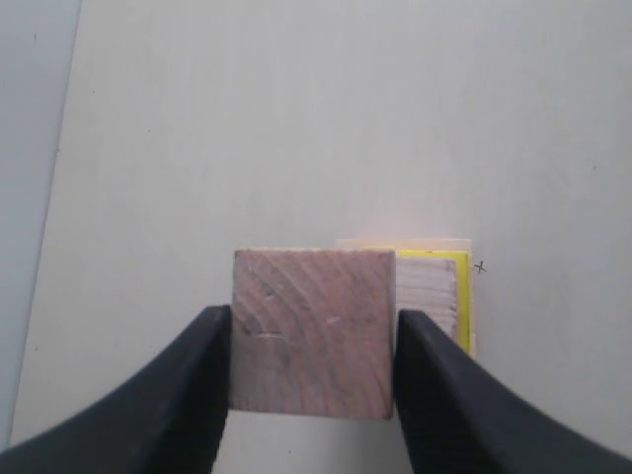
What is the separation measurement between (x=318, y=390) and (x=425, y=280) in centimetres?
8.3

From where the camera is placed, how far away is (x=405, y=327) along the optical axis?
114 mm

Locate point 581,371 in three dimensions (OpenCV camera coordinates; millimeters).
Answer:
(177, 104, 325)

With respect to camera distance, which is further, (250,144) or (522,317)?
(250,144)

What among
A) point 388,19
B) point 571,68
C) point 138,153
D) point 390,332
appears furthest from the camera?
point 138,153

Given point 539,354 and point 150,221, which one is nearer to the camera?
point 539,354

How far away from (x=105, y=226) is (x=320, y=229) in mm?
195

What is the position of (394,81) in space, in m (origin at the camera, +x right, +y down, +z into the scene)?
(0.064, -0.107, 0.390)

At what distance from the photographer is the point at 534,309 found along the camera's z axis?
338 mm

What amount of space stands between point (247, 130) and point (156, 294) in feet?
0.516

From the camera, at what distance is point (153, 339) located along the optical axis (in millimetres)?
401

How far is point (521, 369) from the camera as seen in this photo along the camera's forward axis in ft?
1.094

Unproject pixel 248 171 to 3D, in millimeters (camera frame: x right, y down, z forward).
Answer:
(-55, -37, 406)

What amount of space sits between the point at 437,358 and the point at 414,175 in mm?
289

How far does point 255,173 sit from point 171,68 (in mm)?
131

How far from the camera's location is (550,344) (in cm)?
33.2

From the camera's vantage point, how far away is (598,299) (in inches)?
12.99

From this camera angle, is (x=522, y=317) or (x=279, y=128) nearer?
(x=522, y=317)

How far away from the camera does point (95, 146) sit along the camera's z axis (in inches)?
17.59

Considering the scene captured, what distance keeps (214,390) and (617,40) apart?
1.270 ft

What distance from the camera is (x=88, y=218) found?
43.6cm

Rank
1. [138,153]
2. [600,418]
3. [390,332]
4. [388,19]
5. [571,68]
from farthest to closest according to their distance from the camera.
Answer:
1. [138,153]
2. [388,19]
3. [571,68]
4. [600,418]
5. [390,332]

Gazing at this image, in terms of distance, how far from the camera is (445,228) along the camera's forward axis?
1.184ft
